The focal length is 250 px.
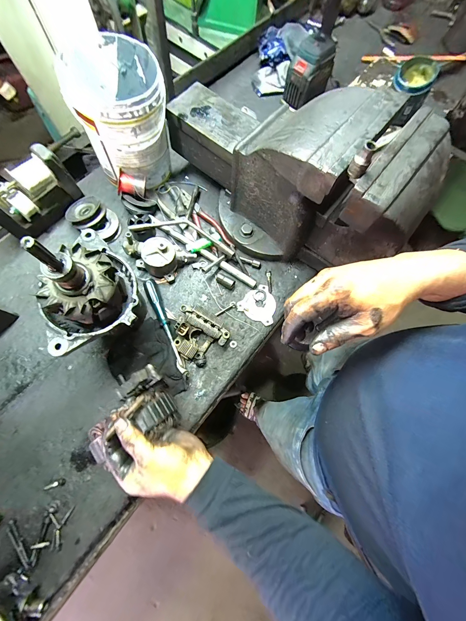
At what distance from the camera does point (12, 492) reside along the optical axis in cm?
42.6

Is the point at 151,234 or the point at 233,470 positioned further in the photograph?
the point at 151,234

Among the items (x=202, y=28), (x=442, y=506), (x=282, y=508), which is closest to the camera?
(x=442, y=506)

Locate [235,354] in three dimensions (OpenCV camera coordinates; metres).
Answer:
(0.005, 0.091, 0.512)

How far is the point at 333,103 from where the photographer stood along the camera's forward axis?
1.230 ft

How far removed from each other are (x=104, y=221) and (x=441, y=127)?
619 millimetres

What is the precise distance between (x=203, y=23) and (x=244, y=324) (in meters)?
1.046

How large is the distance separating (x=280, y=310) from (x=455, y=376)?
348 mm

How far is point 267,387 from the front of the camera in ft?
4.290

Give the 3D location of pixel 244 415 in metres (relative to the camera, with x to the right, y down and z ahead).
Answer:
(0.058, 0.513, 1.212)

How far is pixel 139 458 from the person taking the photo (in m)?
0.290

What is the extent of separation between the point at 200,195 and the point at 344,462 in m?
0.599

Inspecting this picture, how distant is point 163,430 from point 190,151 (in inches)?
21.92

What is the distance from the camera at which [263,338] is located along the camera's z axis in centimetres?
52.8

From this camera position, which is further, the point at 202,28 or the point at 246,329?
the point at 202,28

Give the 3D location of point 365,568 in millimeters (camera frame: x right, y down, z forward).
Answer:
(143, 279, 269)

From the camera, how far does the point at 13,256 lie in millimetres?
531

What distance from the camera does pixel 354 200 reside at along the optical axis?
0.319 meters

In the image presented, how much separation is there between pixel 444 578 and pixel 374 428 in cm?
11.4

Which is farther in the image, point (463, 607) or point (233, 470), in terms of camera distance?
point (233, 470)

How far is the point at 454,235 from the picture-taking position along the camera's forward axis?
1.316 metres

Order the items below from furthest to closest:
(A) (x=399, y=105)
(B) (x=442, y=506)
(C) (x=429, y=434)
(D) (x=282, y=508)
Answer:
(A) (x=399, y=105) → (D) (x=282, y=508) → (C) (x=429, y=434) → (B) (x=442, y=506)

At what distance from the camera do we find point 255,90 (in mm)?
730
